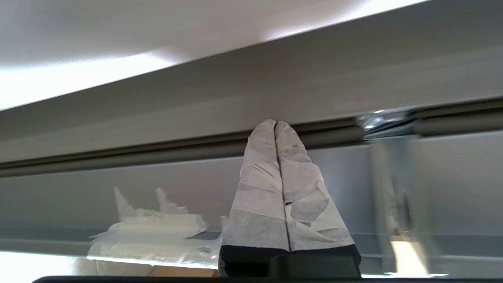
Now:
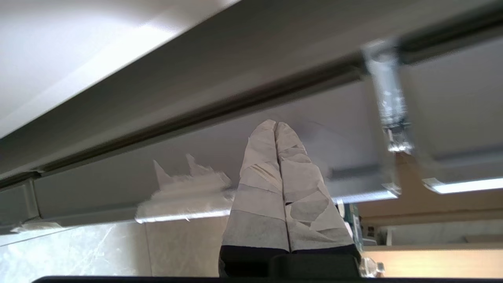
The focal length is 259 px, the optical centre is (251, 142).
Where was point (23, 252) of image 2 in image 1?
out of view
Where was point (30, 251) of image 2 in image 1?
out of view
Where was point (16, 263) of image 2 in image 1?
out of view
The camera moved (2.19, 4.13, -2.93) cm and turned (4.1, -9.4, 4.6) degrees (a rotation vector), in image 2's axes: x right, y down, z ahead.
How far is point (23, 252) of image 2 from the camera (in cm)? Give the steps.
Match in image 1: out of view, so can't triangulate
Depth by eye ≈ 89.1 cm
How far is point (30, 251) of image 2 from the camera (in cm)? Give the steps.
Match in image 1: out of view, so can't triangulate
Depth by eye ≈ 90.8 cm
